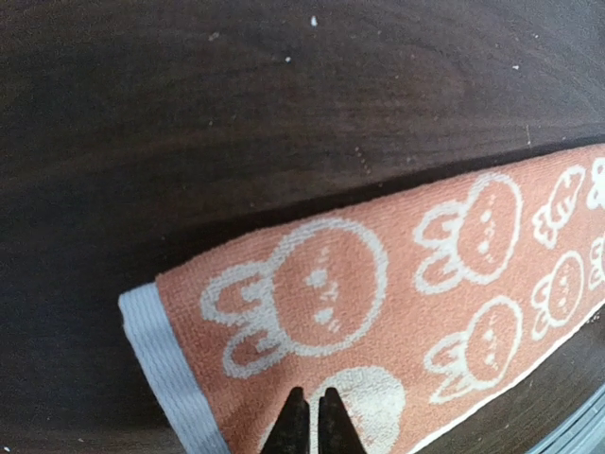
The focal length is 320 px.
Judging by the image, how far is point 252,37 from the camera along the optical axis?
0.327 ft

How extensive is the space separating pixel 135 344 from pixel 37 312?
0.144 ft

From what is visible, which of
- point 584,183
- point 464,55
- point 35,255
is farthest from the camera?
point 584,183

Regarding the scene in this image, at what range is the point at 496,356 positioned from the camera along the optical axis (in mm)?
138

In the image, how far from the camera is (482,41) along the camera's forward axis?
0.130m

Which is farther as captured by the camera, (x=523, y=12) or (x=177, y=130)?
(x=523, y=12)

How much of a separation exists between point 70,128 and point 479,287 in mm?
177

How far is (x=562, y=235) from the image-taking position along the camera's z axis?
15.0cm

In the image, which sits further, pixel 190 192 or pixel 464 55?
pixel 464 55

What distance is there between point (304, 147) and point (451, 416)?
0.144 m

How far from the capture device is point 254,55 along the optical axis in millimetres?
101

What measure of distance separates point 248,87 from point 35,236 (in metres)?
0.093

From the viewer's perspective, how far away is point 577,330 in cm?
17.8

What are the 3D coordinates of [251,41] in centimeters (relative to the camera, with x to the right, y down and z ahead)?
(-2.1, -7.1, 10.0)

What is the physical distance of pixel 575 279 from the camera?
0.521 ft

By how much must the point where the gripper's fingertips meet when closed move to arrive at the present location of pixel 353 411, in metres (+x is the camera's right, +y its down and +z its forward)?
(0.016, 0.018, 0.021)

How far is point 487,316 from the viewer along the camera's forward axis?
0.436 ft

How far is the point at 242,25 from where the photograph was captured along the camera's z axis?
0.098 meters

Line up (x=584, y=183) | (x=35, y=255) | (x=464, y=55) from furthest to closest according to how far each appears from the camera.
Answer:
(x=584, y=183) > (x=464, y=55) > (x=35, y=255)

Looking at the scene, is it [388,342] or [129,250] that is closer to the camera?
[129,250]

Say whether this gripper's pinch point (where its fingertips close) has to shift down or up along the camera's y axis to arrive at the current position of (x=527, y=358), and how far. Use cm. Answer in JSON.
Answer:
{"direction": "down", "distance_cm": 1.9}

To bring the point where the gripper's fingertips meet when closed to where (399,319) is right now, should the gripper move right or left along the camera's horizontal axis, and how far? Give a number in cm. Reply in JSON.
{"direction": "right", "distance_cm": 3.3}

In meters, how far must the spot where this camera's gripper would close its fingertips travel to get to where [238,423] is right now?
0.031

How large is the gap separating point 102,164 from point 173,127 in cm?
2.8

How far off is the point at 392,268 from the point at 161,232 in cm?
8.3

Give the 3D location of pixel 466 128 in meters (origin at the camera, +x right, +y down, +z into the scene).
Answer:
(0.072, -0.050, 0.129)

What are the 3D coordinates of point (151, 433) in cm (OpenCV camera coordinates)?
(-6.4, 7.9, 10.0)
